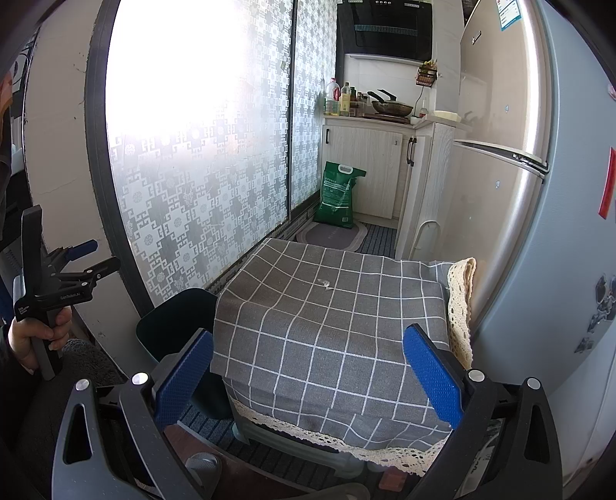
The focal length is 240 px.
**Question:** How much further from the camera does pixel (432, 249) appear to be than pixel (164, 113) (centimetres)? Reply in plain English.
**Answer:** Pixel (432, 249) is 20.7 cm farther back.

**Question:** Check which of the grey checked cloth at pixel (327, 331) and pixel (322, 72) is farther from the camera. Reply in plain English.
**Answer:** Pixel (322, 72) is deeper.

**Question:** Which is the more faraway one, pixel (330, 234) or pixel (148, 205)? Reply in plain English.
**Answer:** Pixel (330, 234) is the more distant one.

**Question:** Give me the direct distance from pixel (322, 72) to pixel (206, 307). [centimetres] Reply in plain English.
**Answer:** The distance is about 163.6 cm.

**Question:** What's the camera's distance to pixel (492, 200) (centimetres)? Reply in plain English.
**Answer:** Maybe 22.5 cm.

